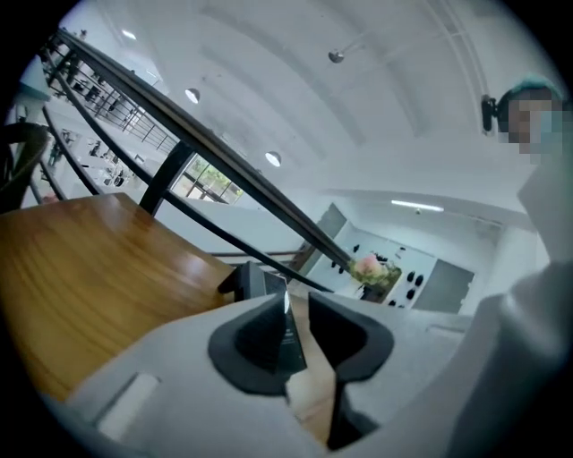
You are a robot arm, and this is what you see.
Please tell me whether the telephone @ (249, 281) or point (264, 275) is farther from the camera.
I'd go with point (264, 275).

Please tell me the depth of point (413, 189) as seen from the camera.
Maybe 1.403 metres.

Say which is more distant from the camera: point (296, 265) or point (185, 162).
Point (296, 265) is farther.

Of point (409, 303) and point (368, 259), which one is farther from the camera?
Probably point (409, 303).

